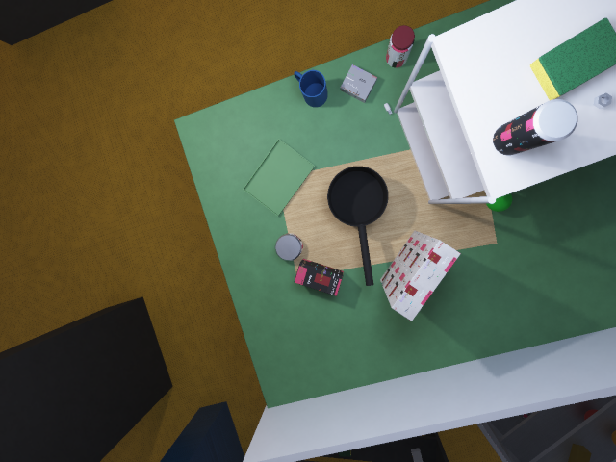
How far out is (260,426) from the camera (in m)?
1.033

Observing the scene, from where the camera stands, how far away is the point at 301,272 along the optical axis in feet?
3.284

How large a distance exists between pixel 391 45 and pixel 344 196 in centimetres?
42.6

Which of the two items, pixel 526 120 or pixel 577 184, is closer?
pixel 526 120

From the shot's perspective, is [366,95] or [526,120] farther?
[366,95]

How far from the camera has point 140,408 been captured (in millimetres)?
1804

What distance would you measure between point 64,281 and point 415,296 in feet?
7.526

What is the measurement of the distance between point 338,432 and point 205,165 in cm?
87.7

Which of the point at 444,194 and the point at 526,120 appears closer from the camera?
the point at 526,120

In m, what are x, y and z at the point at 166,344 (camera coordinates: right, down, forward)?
(-0.881, 0.707, 2.101)

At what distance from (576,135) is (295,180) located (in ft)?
2.280

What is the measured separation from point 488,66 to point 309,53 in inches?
59.55

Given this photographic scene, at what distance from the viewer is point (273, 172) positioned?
1059mm

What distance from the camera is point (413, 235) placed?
99.5 cm

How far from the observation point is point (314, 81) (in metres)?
1.006

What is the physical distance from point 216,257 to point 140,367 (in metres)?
0.735

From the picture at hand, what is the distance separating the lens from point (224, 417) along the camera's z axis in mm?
2004

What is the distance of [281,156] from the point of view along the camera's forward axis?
1052 mm

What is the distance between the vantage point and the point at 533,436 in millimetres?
1371

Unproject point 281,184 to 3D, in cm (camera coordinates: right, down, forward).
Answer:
(-8.3, -14.7, 105.9)

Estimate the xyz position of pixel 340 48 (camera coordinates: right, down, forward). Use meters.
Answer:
(0.176, -0.997, 1.838)
